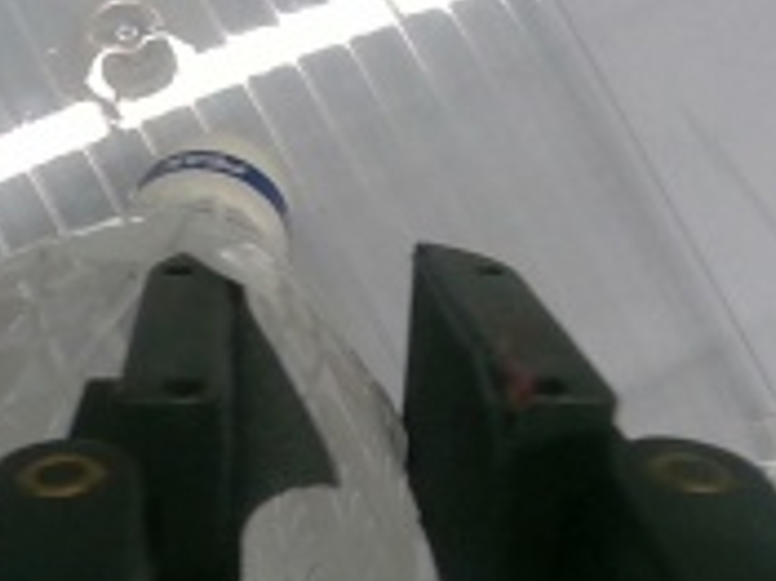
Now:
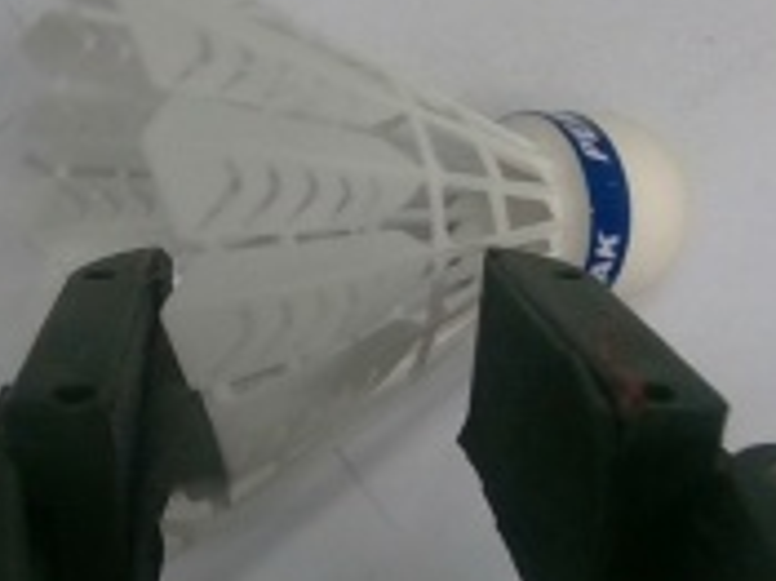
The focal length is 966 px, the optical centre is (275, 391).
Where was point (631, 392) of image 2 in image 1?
on the gripper
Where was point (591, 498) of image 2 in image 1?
on the gripper
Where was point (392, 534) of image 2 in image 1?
out of view
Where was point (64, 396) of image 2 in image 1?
on the gripper
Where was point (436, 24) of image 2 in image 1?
out of view
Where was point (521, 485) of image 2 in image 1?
on the gripper
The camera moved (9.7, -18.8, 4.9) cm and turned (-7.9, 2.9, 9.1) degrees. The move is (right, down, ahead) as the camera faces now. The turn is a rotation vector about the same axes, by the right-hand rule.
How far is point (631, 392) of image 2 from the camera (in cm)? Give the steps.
Same point in image 1: it moves with the camera, so can't triangulate
Depth ≈ 7.6 cm
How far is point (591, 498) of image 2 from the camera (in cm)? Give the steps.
Same point in image 1: it moves with the camera, so can't triangulate
Depth ≈ 7.9 cm
